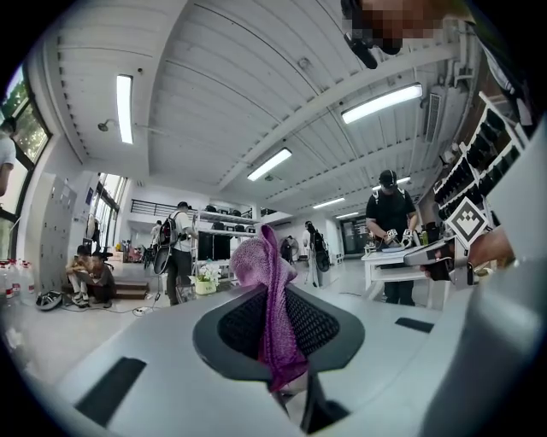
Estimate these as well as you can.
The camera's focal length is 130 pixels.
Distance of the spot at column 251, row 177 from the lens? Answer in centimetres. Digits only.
283.5
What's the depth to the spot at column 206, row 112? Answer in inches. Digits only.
59.0
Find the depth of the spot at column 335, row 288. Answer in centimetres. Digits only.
250.1
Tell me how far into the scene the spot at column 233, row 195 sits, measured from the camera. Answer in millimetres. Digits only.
4142
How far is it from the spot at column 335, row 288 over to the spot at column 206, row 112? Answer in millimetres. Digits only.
4099
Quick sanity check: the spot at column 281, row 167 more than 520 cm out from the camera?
no
